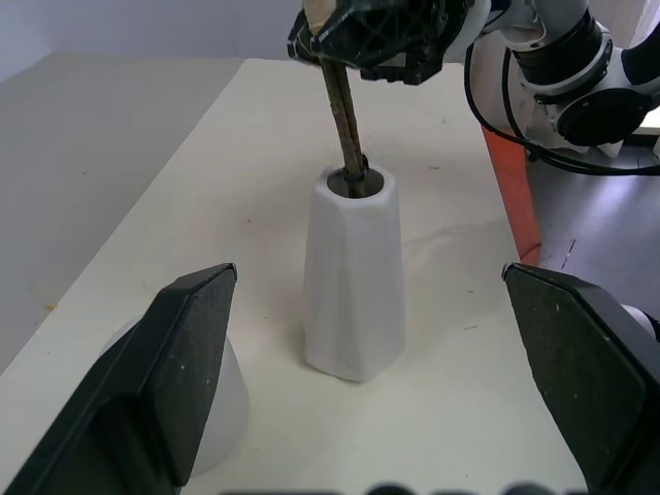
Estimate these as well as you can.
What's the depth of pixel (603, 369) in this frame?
Pixel (603, 369) lies at roughly 6.7 centimetres from the camera.
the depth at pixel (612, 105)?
The distance between the lens and pixel (612, 105) is 30.6 centimetres.
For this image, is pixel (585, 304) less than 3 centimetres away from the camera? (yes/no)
no
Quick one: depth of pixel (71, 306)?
From the look of it, pixel (71, 306) is 32.8 centimetres from the camera.
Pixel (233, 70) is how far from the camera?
The depth of pixel (233, 70) is 68.2 centimetres.
